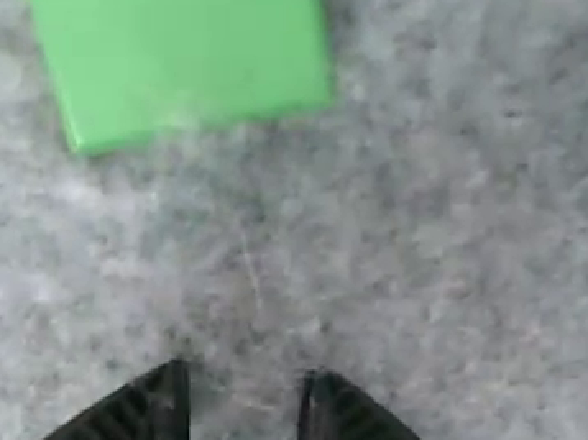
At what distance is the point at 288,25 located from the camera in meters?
0.10

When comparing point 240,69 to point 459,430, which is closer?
point 240,69

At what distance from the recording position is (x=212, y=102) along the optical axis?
0.326 ft

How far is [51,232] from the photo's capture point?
4.26 inches

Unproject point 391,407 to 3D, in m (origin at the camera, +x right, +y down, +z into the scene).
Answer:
(0.016, 0.031, 0.121)

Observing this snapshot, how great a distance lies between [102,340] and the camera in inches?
4.48

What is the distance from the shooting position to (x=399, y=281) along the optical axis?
0.11 m

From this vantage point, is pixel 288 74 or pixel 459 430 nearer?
pixel 288 74

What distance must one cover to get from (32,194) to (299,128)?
0.131 feet

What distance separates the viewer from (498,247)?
113 mm

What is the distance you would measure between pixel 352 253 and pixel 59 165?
4.5cm

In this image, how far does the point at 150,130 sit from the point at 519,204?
5.4 cm

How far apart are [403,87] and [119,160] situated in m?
0.04

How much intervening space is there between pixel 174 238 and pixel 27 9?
3.7cm

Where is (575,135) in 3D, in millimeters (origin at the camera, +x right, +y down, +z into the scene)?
(39, -12, 108)

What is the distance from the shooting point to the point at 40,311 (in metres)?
0.11

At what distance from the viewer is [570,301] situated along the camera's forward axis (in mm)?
116

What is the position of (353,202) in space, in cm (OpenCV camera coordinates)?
(0.9, -0.2, 11.0)

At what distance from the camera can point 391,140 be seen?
10.7 cm

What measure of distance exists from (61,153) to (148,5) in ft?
0.08
